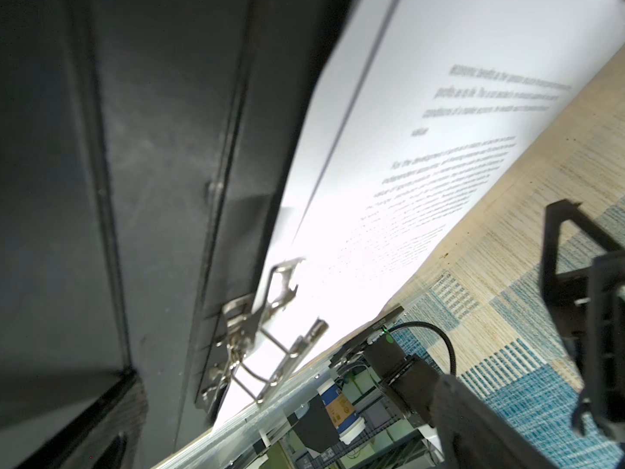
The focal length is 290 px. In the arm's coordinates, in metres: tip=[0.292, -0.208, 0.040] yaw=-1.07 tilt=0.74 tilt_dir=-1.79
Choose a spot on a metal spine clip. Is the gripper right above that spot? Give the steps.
Metal spine clip: pixel (254, 334)
Where the gripper would land: (244, 307)
Error right in the image: about 0.001 m
Error up in the image: about -0.023 m
Image right, in the arm's axes = (cos(yaw), sin(yaw)) = (cos(-1.07), sin(-1.07)) = (0.480, -0.877)
Image up, in the arm's axes = (-sin(yaw), cos(yaw)) = (0.877, 0.480)
Move = error right * image right + error up * image up = 0.001 * (0.480, -0.877) + (-0.023) * (0.877, 0.480) = (-0.020, -0.012) m
New position = tip + move = (0.292, -0.208) + (-0.020, -0.012) = (0.272, -0.220) m
Length of the move = sqrt((-0.020)^2 + (-0.012)^2) = 0.023 m
Lined up (within 0.02 m)? 0.023 >= 0.02, so no
